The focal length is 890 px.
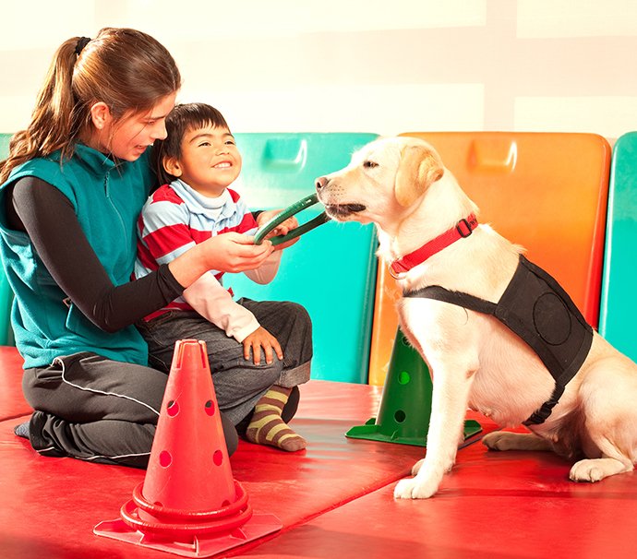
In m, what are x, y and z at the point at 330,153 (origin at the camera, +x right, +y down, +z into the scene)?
(0.04, -0.47, 3.31)

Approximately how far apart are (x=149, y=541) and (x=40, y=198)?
2.87 ft

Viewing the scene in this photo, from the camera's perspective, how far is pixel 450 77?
3.32 metres

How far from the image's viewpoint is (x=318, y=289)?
3.22 metres

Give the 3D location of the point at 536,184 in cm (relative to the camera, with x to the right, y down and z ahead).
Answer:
(73, -32, 298)

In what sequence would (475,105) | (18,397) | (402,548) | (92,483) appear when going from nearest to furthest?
(402,548) → (92,483) → (18,397) → (475,105)

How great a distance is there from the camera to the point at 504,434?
7.64ft

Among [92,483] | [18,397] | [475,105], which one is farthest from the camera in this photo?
[475,105]

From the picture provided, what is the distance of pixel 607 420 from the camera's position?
2.04 meters

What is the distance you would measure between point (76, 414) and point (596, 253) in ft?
5.68

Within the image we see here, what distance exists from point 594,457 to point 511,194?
1.12 m

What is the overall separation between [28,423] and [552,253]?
1716 millimetres

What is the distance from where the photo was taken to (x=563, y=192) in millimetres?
2947

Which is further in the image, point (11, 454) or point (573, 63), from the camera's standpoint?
point (573, 63)

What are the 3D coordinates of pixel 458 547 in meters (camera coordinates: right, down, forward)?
(0.26, 0.49, 1.62)

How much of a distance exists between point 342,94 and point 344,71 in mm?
90

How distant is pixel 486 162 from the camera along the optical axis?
3.05m

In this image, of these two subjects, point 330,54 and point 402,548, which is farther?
point 330,54

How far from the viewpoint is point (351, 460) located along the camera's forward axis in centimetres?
218

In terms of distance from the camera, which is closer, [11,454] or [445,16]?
[11,454]

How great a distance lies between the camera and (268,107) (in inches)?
145

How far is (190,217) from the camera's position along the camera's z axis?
91.4 inches

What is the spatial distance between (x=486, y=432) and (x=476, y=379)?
0.43m
